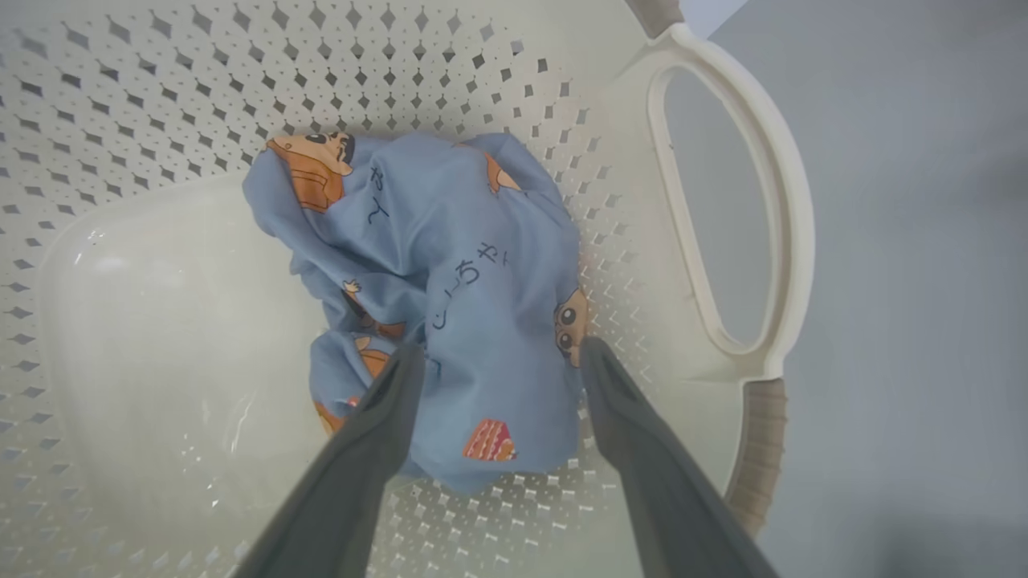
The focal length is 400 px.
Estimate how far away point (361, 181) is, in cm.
15.8
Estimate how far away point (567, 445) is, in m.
0.16
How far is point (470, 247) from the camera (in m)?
0.13
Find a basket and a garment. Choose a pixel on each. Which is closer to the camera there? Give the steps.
Basket: at (162, 438), depth ≈ 18.1 cm
Garment: at (422, 223), depth ≈ 14.0 cm
Comparison: 14.0 < 18.1
Closer to the camera: garment
